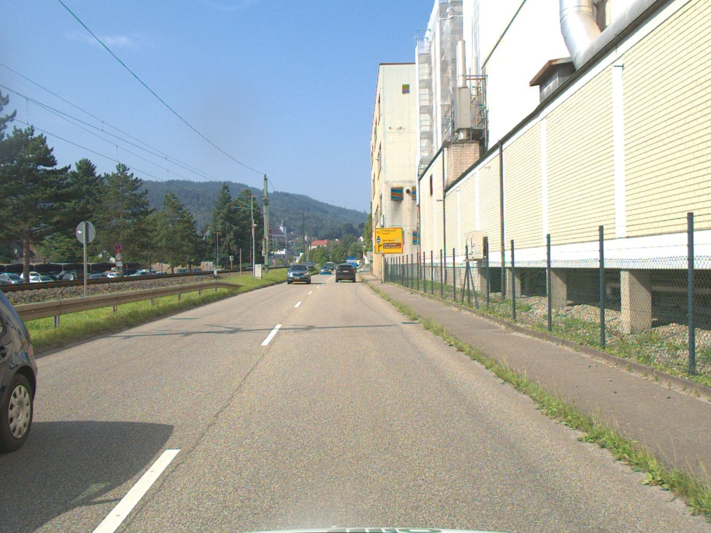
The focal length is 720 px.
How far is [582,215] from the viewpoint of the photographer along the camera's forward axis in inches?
588

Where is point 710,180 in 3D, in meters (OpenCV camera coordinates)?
(4.69, -1.09, 9.54)

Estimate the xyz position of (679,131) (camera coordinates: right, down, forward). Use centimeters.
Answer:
(467, -186, 1038)

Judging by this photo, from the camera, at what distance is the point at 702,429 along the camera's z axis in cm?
645

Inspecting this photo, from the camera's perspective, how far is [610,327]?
13.3 meters

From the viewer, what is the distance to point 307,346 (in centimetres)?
1385

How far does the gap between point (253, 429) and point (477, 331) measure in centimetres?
998

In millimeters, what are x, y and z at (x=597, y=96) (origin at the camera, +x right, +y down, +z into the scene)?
(4660, -3122, 13846)

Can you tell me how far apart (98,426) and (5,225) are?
53.8 m

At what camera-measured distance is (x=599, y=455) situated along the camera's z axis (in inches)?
233

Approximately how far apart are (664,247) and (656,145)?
5.00 feet

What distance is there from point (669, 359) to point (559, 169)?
7.64 meters

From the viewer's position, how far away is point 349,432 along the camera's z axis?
6.46 metres

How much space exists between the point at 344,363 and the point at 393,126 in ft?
176

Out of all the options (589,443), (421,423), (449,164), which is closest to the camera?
(589,443)

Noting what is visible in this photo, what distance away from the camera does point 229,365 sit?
11.1 meters

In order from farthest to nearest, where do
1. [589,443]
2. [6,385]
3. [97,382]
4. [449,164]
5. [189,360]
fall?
[449,164], [189,360], [97,382], [589,443], [6,385]

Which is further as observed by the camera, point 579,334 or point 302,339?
point 302,339

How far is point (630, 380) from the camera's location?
29.3ft

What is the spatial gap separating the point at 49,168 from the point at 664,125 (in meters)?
57.8

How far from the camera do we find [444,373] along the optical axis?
10459mm

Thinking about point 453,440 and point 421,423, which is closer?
point 453,440

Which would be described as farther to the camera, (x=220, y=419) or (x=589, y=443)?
(x=220, y=419)
